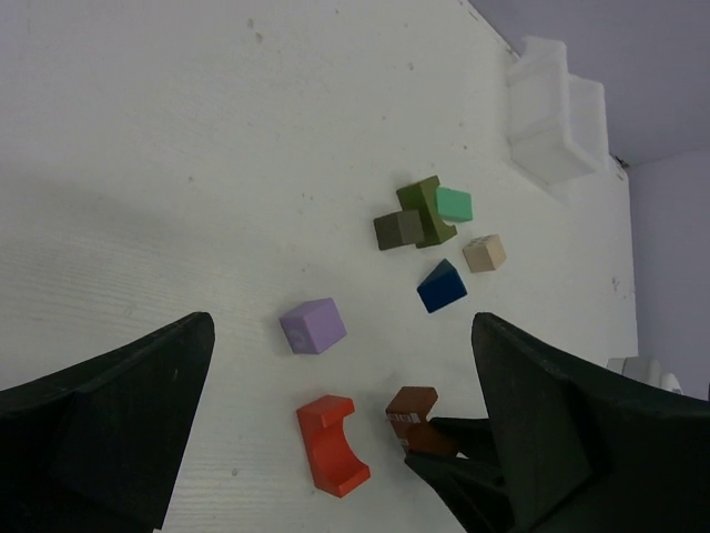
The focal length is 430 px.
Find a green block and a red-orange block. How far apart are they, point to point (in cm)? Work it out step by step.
Green block: pixel (417, 197), depth ~ 39.0 cm
Red-orange block: pixel (338, 471), depth ~ 30.0 cm
Offset across the image ~ 21.6 cm
Depth offset = 39.0 - 30.0 = 9.0 cm
Straight-line distance = sqrt(offset across the image**2 + depth offset**2) = sqrt(21.6**2 + 9.0**2) = 23.4 cm
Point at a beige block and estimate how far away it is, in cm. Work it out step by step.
Position in the image: (484, 254)
Edges: (467, 260), (502, 248)
Size in pixels = sqrt((502 - 467)**2 + (260 - 248)**2) = 37 px
Real size ~ 3.9 cm
Distance from the camera = focal length * real size / size in pixels = 430 * 3.9 / 37 = 45.3 cm
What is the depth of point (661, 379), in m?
0.222
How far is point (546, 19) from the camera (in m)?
0.573
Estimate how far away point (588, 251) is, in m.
0.683
